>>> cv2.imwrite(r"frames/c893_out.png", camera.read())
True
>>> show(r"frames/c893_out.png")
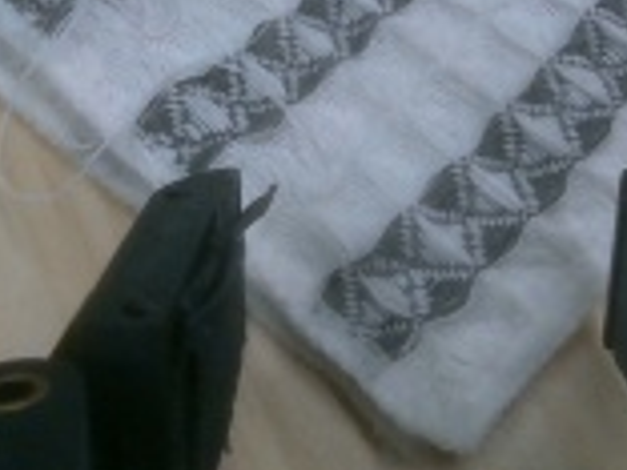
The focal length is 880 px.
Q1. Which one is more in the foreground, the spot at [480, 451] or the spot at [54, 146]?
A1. When the spot at [480, 451] and the spot at [54, 146] are compared by distance to the camera, the closer is the spot at [480, 451].

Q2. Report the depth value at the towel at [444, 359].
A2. Relative to the camera, the towel at [444, 359] sits at a depth of 11.4 centimetres.

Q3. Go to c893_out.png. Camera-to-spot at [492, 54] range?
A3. The camera is separated from the spot at [492, 54] by 12.8 centimetres.

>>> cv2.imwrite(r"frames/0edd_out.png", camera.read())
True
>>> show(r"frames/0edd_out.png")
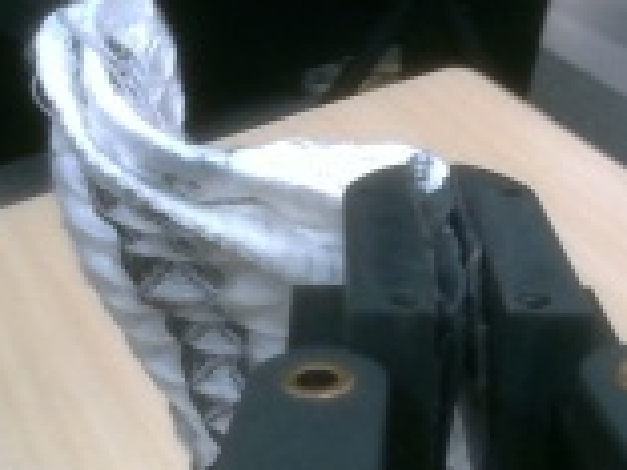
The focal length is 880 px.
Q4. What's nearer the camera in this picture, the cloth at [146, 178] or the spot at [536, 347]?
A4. Of the cloth at [146, 178] and the spot at [536, 347], the shallower in depth is the spot at [536, 347].

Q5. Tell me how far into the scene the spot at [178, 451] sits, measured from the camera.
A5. The z-distance from the camera to the spot at [178, 451] is 46.2 centimetres.

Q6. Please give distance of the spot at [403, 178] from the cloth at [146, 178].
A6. The cloth at [146, 178] lies at a distance from the spot at [403, 178] of about 3.3 centimetres.

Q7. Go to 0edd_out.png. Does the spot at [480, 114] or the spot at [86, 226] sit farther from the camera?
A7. Between the spot at [480, 114] and the spot at [86, 226], the one lying at greater depth is the spot at [480, 114].

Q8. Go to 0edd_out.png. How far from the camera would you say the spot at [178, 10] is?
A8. By my estimate, the spot at [178, 10] is 137.0 centimetres from the camera.

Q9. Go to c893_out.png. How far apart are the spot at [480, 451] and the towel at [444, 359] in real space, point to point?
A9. Taking depth into account, the spot at [480, 451] and the towel at [444, 359] are 1.2 centimetres apart.

